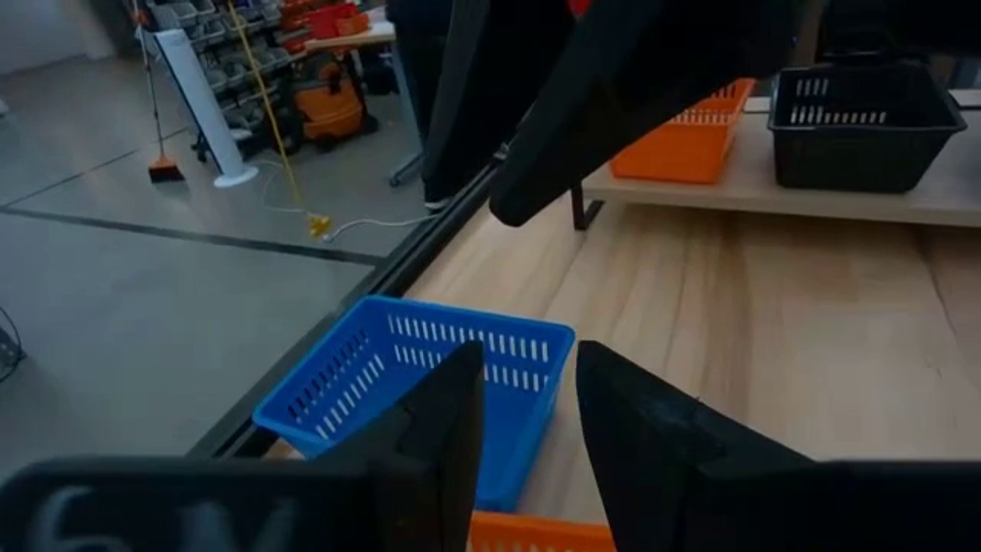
The lateral move that lines the hand up with the orange basket at (679, 154) is 14.2cm right.
Depth-wise, along the approach, the shelf board at (941, 201) lies in front of the fingers by 25.0cm.
To be level with the black basket at (866, 132), the gripper must still advance 25.8cm.
Lining my fingers up with the blue basket at (393, 338) takes a sideways move of 8.1cm left.
The planar move that aligns the end effector with the black basket at (866, 132) is 24.6cm right and 3.6cm up.
